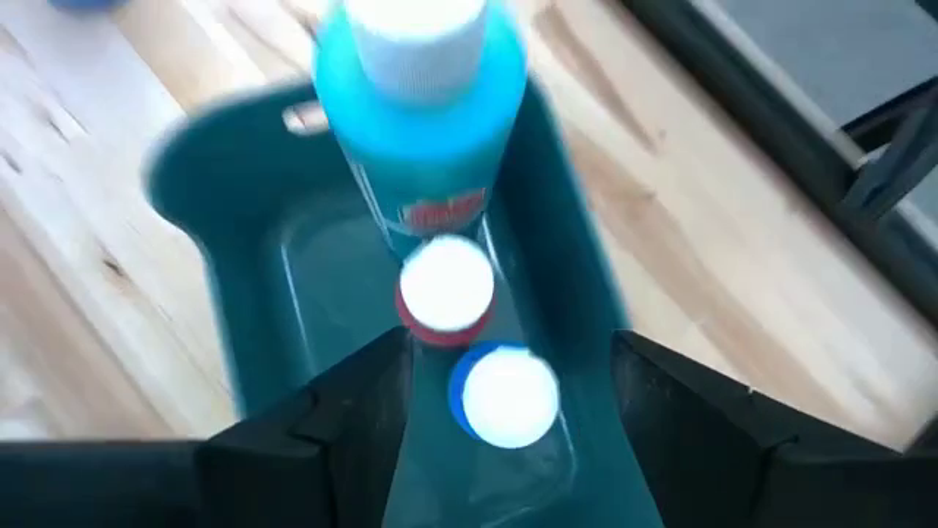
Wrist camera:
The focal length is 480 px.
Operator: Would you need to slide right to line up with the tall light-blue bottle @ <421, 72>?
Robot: No
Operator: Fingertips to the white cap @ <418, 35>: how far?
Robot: Something like 6.7 centimetres.
